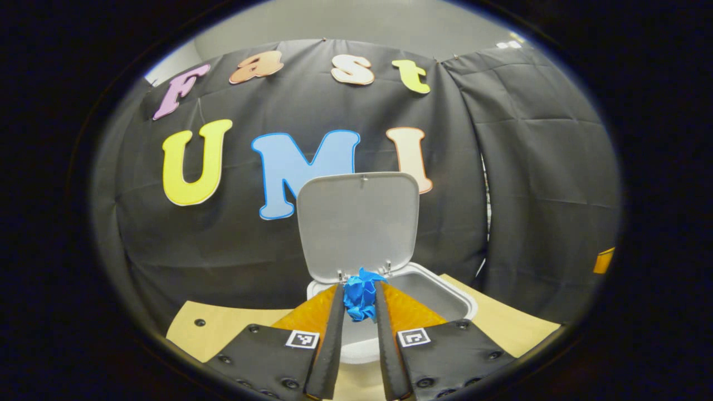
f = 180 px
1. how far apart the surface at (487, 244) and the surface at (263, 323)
~1007 mm
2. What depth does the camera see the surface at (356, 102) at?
~667 mm
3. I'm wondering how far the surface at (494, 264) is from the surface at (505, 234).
~167 mm
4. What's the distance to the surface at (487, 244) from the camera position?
~675 mm
